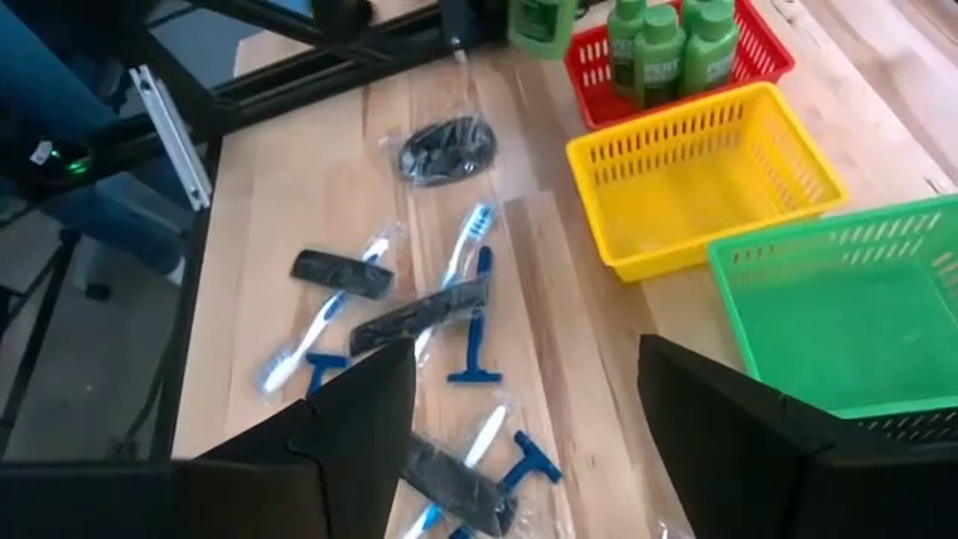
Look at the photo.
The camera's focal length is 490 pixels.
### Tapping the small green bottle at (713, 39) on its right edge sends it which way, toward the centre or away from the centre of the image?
toward the centre

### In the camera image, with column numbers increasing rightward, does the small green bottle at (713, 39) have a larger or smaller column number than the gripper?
larger

